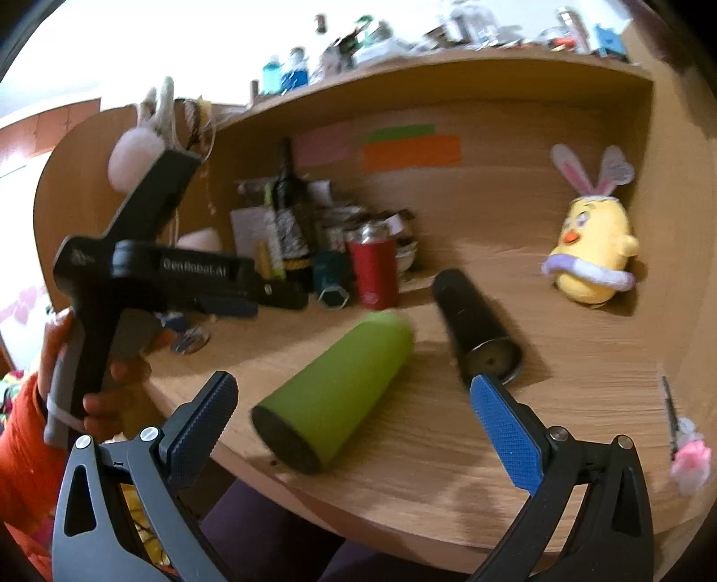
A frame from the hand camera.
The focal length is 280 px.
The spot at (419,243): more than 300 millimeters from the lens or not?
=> Yes.
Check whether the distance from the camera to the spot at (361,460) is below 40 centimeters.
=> Yes.
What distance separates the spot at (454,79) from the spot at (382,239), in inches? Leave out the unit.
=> 10.6
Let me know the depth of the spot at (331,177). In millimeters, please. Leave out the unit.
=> 601
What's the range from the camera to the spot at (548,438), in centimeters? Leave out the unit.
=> 6.1
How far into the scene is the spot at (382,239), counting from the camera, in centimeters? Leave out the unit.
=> 38.2
